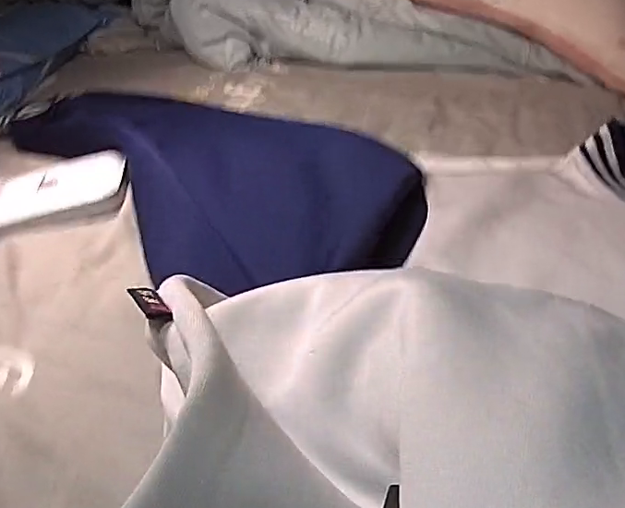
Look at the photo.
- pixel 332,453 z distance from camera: 125 millimetres
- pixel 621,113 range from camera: 536 millimetres
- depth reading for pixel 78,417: 220 millimetres
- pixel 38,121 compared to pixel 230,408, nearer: Pixel 230,408
